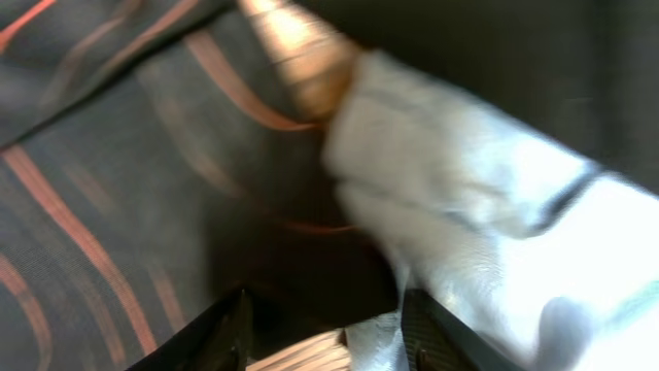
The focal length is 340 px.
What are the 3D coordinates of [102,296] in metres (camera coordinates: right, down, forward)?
(-0.066, 0.033, 0.098)

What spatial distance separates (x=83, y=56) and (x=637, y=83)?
120 mm

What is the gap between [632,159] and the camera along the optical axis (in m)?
0.074

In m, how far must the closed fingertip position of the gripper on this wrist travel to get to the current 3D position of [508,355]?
0.055

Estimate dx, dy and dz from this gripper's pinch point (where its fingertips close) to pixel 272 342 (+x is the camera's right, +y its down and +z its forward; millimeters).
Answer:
(-16, 12, 4)

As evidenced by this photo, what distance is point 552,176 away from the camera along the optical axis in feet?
0.261

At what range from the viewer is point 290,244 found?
8.9cm

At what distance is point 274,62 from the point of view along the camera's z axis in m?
0.076

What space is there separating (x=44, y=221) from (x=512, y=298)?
0.425 ft

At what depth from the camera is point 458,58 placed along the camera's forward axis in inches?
2.85

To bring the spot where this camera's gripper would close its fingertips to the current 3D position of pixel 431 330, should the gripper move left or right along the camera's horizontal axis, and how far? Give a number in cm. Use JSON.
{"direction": "right", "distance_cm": 2.3}

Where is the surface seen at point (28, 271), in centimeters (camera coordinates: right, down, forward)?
(-8.6, 2.5, 9.6)

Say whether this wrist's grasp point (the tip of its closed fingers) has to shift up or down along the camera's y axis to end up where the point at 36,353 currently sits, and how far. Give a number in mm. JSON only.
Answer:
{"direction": "down", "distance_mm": 19}

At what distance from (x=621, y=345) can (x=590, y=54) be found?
82 millimetres

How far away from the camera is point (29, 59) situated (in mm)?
77

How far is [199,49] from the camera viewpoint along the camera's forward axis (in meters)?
0.076

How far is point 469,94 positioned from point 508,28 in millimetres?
15

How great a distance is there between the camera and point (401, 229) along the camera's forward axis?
0.085 meters

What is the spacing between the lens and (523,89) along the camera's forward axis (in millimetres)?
73

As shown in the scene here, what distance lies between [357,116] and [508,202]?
43 millimetres

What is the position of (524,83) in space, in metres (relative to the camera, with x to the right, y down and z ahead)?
(0.043, -0.022, 0.073)

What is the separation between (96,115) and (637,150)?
0.125 metres
